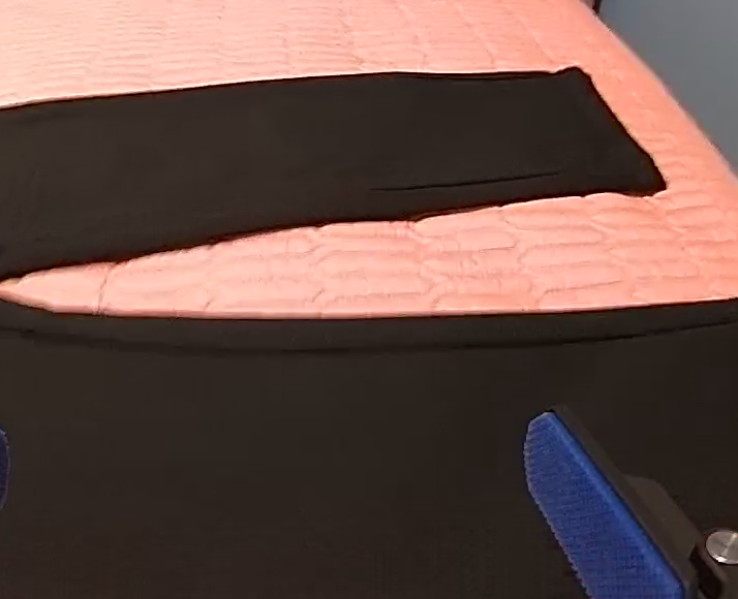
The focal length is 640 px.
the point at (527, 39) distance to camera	64.6 centimetres
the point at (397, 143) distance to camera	49.8 centimetres
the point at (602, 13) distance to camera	153.9 centimetres
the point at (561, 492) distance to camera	11.1 centimetres
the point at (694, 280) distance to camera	42.6 centimetres
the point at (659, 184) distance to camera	49.5 centimetres
